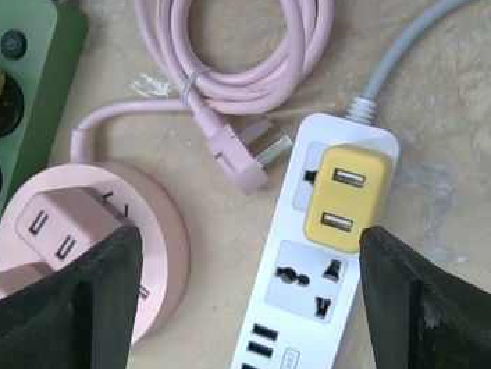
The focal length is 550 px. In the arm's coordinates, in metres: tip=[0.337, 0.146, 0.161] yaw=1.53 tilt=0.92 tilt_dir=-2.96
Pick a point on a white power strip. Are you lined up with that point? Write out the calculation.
White power strip: at (306, 280)
Spot straight below the gripper: (311, 215)
Gap right in the image ≈ -0.008 m
Gap up in the image ≈ -0.034 m
Image right, in the arm's axes = (cos(yaw), sin(yaw)) = (cos(1.53), sin(1.53)) = (0.041, 0.999)
Image up, in the arm's axes = (-sin(yaw), cos(yaw)) = (-0.999, 0.041)
Move = gap right × image right + gap up × image up = -0.008 × (0.041, 0.999) + (-0.034) × (-0.999, 0.041) = (0.034, -0.009) m
Target = tip + move = (0.337, 0.146) + (0.034, -0.009) = (0.371, 0.137) m
Distance to move = √(0.034² + (-0.009)²) = 0.035 m
Lined up (within 0.02 m)? 0.035 ≥ 0.02, so no
